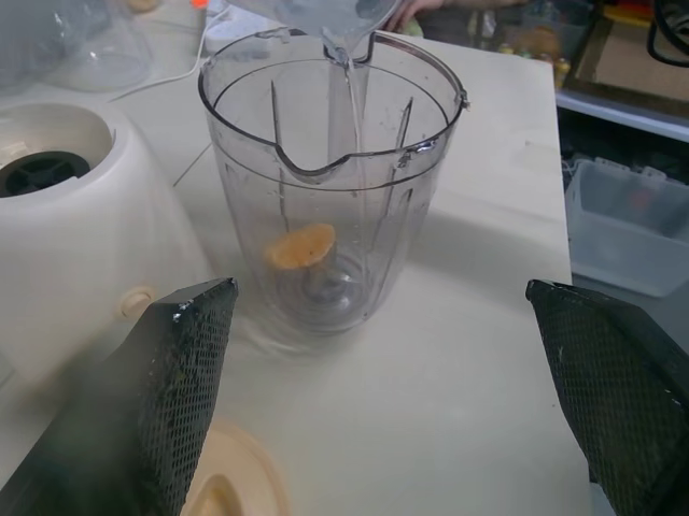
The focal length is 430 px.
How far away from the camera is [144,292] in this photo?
236 millimetres

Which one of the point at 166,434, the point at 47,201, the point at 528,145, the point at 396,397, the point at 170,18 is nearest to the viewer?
the point at 166,434

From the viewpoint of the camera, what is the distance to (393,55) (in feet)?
0.770

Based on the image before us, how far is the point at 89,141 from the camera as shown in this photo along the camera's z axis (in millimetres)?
228

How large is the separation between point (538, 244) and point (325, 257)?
25.6 centimetres

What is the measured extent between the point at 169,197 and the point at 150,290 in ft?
0.177

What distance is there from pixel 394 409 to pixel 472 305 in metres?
0.108

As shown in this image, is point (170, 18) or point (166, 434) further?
point (170, 18)

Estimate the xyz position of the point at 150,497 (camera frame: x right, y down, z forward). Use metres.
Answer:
(-0.026, 0.033, 0.057)

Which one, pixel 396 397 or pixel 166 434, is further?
pixel 396 397

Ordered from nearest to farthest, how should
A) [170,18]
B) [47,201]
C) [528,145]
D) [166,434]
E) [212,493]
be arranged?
[166,434] < [47,201] < [212,493] < [528,145] < [170,18]

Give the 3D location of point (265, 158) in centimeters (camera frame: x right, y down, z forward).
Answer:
(-3.1, -3.9, 16.5)

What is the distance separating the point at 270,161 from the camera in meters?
0.163

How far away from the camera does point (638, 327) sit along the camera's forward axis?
0.226ft

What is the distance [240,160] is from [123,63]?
0.465 metres

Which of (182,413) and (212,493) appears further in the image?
(212,493)

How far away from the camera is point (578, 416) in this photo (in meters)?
0.079

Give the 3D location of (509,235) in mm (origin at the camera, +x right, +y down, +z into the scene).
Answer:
(154, -21, 395)

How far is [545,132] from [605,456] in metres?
0.535

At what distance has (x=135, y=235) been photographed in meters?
0.215

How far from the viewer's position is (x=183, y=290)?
0.087 metres

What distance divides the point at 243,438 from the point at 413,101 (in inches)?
8.79

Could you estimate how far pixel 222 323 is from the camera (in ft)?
0.289
